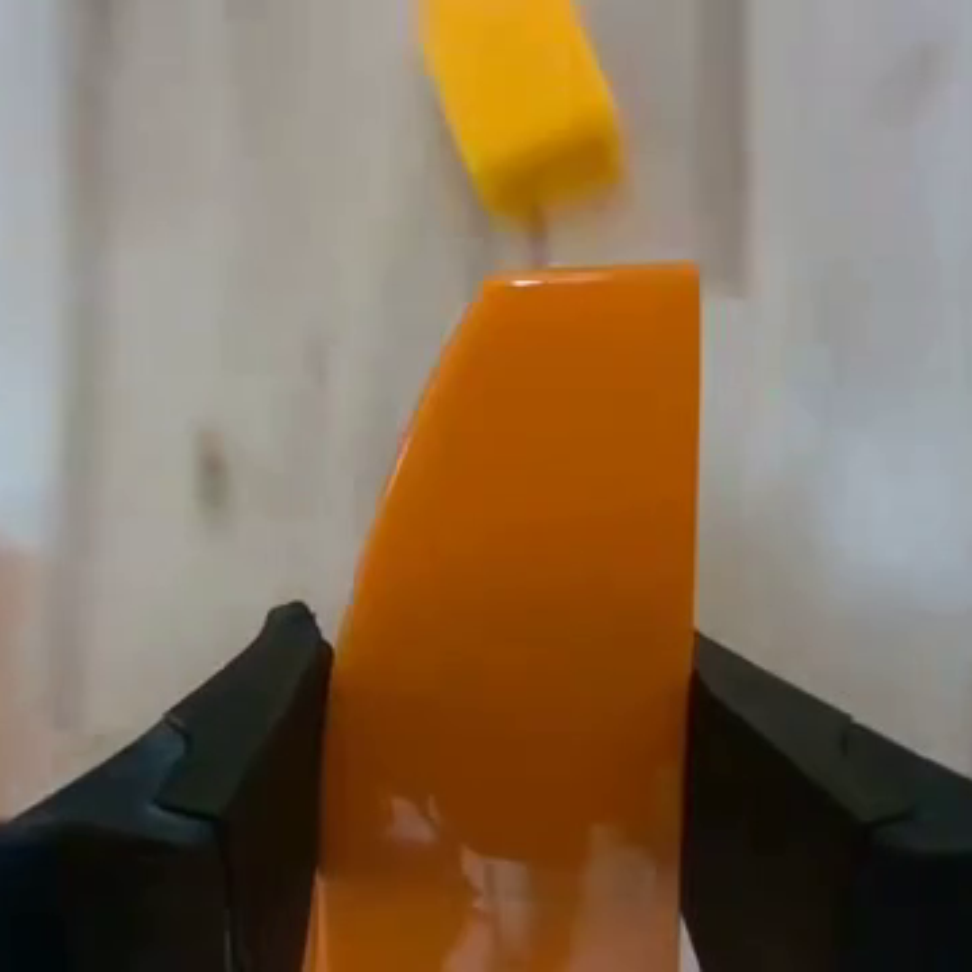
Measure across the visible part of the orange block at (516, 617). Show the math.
Actual size ≈ 3.4 cm
Opposite edges: (350, 608), (695, 628)
Size in the image = √((695 − 350)² + (628 − 608)²) = 346 px
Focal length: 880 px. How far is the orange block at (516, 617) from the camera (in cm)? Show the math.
Depth = focal length × actual size / size in the image = 880 × 3.4 / 346 = 8.6 cm
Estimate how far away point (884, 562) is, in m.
0.18
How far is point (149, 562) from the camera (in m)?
0.23
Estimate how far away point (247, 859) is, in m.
0.07
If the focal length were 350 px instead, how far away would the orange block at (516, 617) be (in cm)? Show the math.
Depth = focal length × actual size / size in the image = 350 × 3.4 / 346 = 3.4 cm
